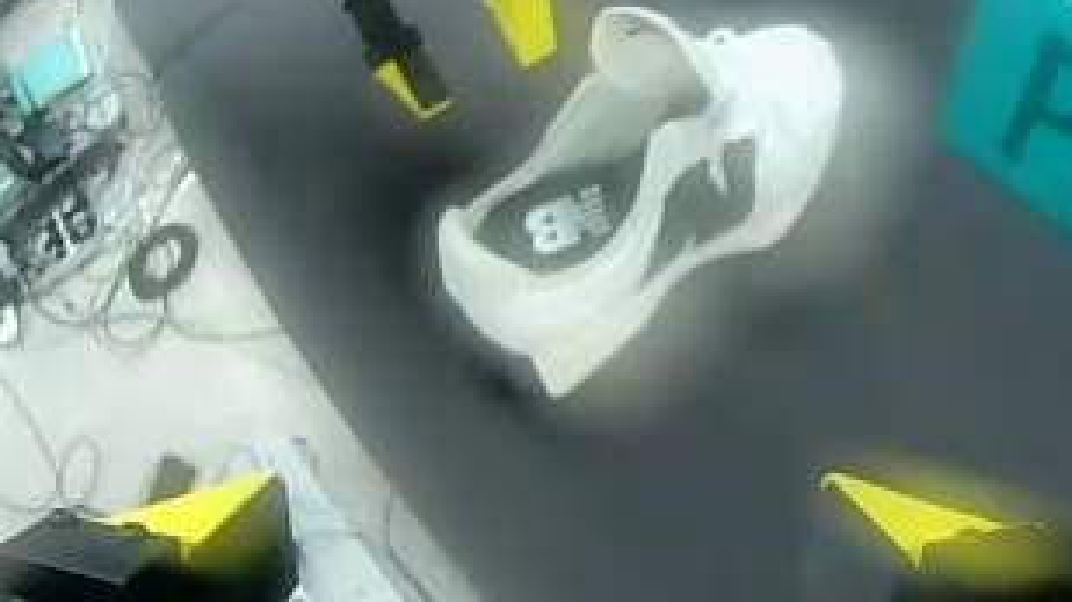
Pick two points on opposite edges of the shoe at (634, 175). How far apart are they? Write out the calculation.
Physical span ≈ 12.5 cm
Endpoints: (558, 114), (732, 253)
Span in the image = sqrt((732 - 558)^2 + (253 - 114)^2) = 223 px
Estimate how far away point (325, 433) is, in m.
1.189
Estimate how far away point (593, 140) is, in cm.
38.6
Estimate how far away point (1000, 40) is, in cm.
35.7
